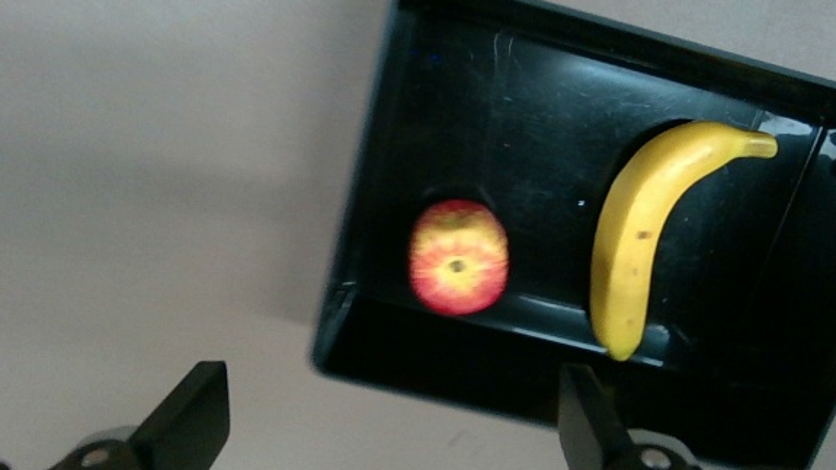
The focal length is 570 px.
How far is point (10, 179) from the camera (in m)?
0.41
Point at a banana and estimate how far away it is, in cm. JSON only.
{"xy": [684, 153], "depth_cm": 36.8}
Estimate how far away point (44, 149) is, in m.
0.41
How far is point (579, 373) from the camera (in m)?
0.14
